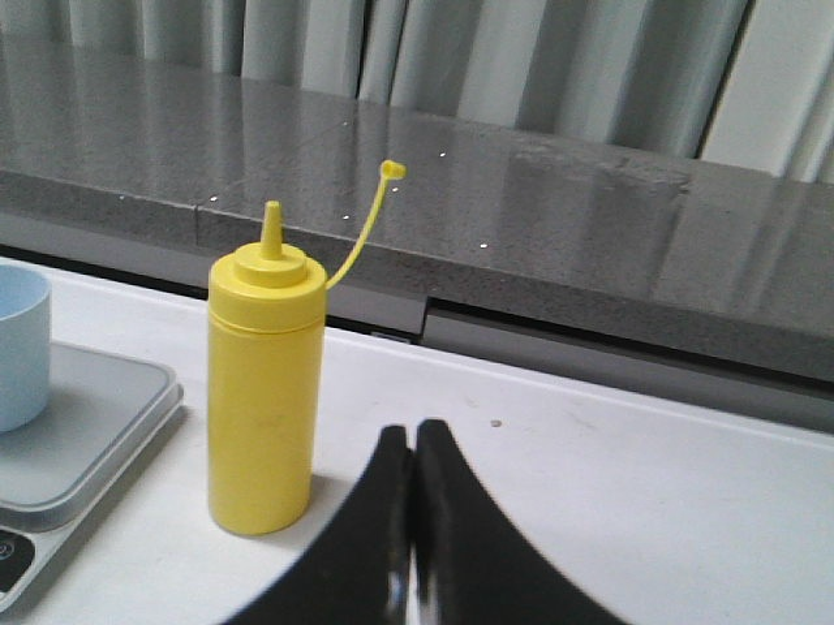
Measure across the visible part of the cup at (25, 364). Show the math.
Actual size ≈ 9.4 cm
Endpoints: (25, 268), (25, 423)
Size in pixels = 423 - 268 = 155 px
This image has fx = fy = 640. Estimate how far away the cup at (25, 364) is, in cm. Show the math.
Distance = focal length · actual size / size in pixels = 640 · 9.4 / 155 = 38.8 cm
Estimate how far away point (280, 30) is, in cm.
112.8
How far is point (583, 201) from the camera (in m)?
0.768
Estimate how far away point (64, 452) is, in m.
0.383
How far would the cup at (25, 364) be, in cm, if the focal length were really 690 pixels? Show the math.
Distance = focal length · actual size / size in pixels = 690 · 9.4 / 155 = 41.8 cm
